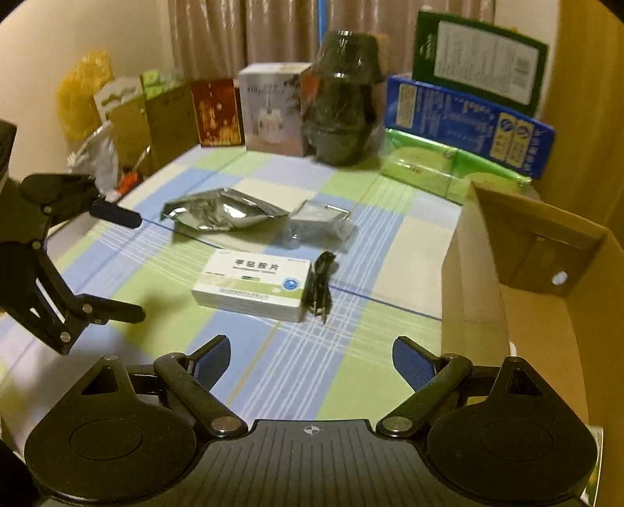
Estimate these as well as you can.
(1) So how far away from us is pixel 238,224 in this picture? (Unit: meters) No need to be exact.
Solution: approximately 0.38 m
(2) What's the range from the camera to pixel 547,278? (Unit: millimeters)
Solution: approximately 290 mm
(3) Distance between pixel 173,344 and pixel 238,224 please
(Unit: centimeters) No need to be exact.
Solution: approximately 18 cm
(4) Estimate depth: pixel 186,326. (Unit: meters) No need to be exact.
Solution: approximately 0.29 m
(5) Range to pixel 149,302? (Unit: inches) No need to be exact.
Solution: approximately 12 in
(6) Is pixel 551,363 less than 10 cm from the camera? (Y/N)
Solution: N
